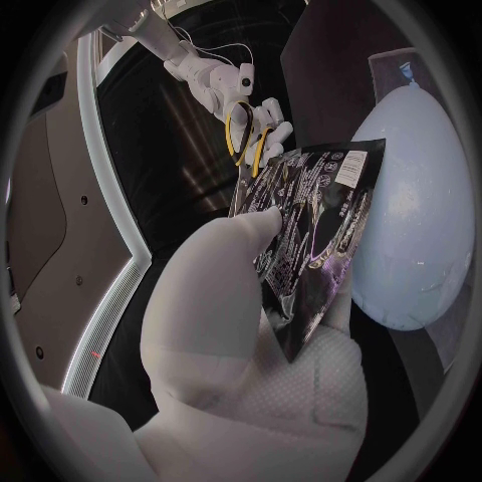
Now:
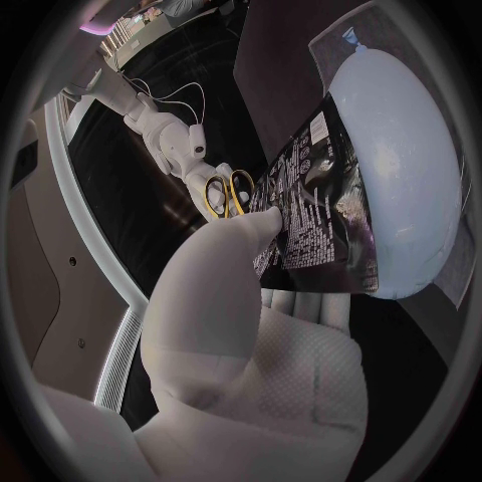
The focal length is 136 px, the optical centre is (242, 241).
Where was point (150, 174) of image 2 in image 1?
[175, 133]
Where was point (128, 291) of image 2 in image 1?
[133, 242]
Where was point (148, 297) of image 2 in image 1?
[152, 253]
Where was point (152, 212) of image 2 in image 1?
[170, 171]
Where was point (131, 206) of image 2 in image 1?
[150, 160]
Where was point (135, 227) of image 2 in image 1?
[151, 182]
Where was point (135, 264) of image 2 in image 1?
[144, 218]
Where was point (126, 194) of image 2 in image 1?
[147, 147]
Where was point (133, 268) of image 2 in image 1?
[141, 222]
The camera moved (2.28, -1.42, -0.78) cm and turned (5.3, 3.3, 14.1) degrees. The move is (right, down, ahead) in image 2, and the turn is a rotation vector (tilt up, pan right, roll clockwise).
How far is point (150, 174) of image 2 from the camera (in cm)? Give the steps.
Same point in image 1: (175, 133)
Lens distortion: too large to triangulate
Estimated depth ≈ 95.2 cm
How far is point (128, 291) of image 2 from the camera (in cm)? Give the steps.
Same point in image 1: (133, 242)
Lens distortion: too large to triangulate
Estimated depth ≈ 114.2 cm
